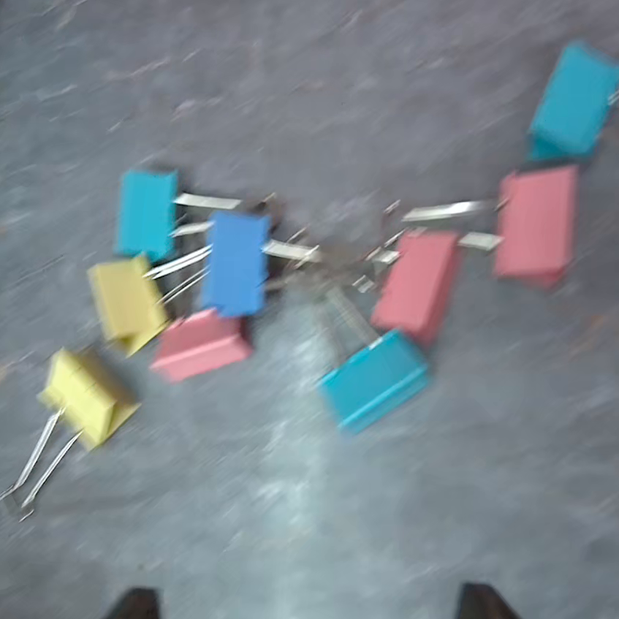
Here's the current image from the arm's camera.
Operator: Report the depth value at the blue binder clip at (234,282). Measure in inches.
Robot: about 10.8 in
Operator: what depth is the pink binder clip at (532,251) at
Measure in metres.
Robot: about 0.250 m
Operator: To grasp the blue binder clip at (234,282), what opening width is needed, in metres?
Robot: about 0.033 m
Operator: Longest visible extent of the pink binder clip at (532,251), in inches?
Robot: about 2.2 in
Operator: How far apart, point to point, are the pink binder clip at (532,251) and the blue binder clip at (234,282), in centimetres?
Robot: about 15.7 cm
